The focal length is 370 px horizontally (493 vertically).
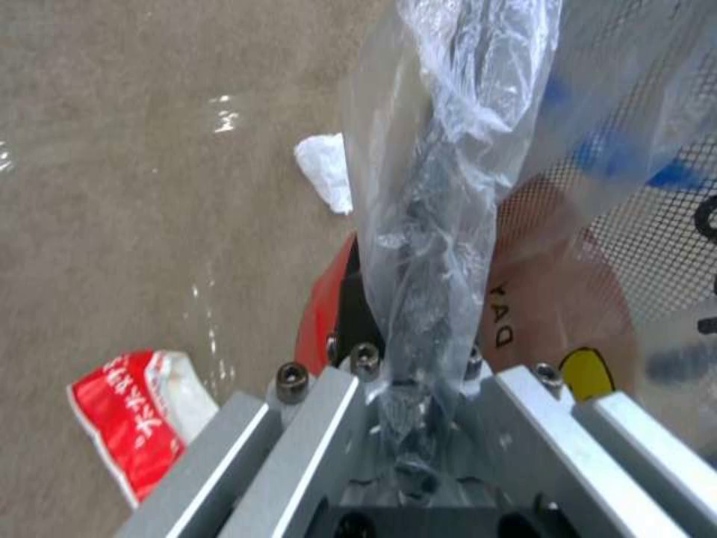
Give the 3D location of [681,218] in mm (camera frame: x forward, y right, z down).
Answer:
(176, 157, -18)

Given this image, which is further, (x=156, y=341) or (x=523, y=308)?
(x=156, y=341)

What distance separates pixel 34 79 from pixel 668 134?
0.641 m

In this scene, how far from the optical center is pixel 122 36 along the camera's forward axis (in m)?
0.512

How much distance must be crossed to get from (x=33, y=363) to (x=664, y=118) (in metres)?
0.559

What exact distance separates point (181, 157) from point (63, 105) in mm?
146

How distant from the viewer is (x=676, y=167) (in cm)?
17.3

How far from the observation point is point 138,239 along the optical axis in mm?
457

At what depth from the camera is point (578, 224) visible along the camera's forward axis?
0.209 m

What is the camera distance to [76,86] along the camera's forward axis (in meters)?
0.475

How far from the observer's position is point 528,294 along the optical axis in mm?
240

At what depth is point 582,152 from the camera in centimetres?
19.3

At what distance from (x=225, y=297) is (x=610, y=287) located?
1.367 ft

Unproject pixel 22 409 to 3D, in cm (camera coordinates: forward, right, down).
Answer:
(38.2, -35.3, 11.1)

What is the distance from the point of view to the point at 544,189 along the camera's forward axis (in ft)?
0.692

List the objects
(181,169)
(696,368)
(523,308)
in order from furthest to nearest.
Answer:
1. (181,169)
2. (523,308)
3. (696,368)

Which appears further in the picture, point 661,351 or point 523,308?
point 523,308

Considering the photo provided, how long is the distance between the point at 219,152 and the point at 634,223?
1.593 ft

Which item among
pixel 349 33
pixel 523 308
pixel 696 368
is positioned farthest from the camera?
pixel 349 33

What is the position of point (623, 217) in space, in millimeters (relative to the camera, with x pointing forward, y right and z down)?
(194, 142, -20)

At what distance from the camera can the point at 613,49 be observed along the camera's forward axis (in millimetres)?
159

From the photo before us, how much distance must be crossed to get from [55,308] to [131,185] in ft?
0.453

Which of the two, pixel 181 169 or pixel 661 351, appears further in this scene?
pixel 181 169
